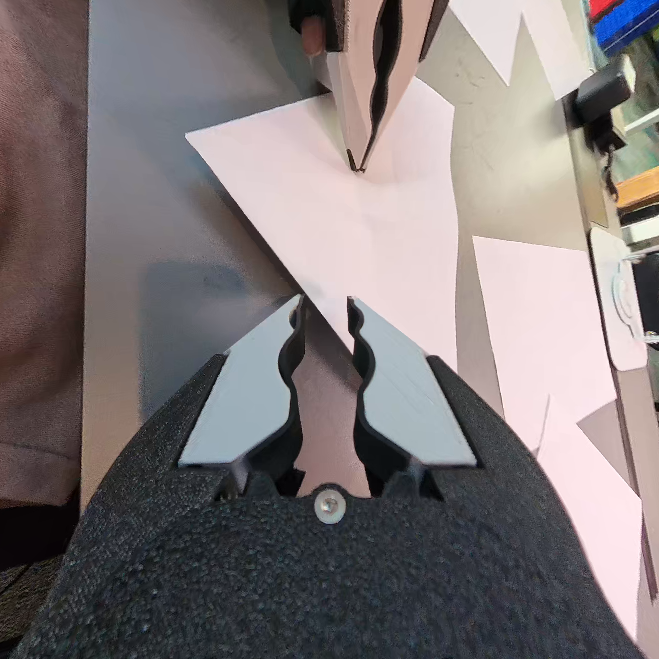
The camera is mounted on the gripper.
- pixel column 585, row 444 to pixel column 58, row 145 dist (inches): 20.7
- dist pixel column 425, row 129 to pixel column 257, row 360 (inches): 10.7
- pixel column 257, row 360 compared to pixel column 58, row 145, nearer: pixel column 257, row 360
